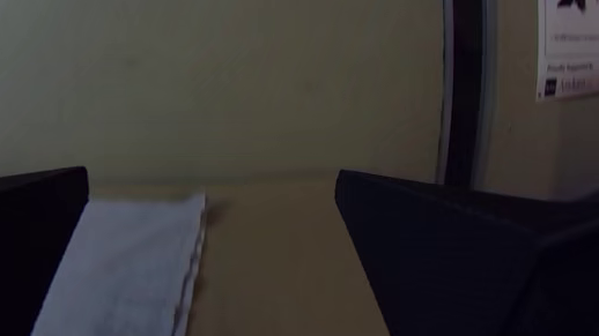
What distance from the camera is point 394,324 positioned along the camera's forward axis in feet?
0.289

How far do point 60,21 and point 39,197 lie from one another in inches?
20.93

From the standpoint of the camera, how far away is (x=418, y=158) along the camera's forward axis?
650mm

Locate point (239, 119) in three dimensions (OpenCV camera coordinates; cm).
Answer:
(-8.6, -7.0, 56.8)

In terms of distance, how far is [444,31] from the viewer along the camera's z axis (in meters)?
0.585

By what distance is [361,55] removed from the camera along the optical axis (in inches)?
22.51

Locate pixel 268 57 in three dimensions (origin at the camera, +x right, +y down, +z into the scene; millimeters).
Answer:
(-42, -156, 546)

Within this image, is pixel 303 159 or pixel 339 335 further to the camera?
pixel 303 159

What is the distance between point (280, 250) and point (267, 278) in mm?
53

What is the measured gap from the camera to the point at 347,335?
301 millimetres

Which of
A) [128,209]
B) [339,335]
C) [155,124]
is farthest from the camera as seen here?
[155,124]

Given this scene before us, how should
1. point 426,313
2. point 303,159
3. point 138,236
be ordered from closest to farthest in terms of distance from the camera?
point 426,313 < point 138,236 < point 303,159

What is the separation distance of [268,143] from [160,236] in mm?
227

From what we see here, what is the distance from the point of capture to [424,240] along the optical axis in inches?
3.06

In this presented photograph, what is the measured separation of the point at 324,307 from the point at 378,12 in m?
0.422

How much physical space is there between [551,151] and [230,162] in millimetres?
638

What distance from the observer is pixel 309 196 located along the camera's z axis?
542 mm

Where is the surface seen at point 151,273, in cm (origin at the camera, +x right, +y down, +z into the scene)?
(-13.8, 10.8, 36.2)

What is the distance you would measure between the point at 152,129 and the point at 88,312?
32.0 centimetres

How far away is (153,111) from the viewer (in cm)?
54.0

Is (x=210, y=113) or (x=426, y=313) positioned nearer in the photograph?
(x=426, y=313)

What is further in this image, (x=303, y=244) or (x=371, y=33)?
(x=371, y=33)

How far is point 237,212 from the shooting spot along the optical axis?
19.49 inches
